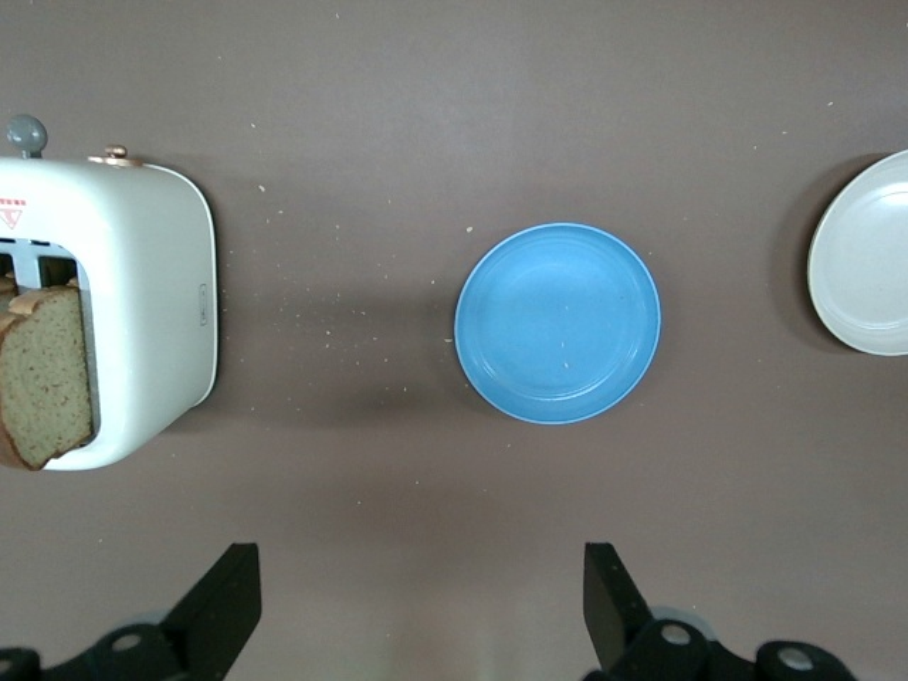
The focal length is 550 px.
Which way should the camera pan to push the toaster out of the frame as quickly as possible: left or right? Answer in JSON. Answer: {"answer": "right"}
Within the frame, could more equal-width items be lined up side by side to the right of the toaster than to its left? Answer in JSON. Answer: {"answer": "yes"}
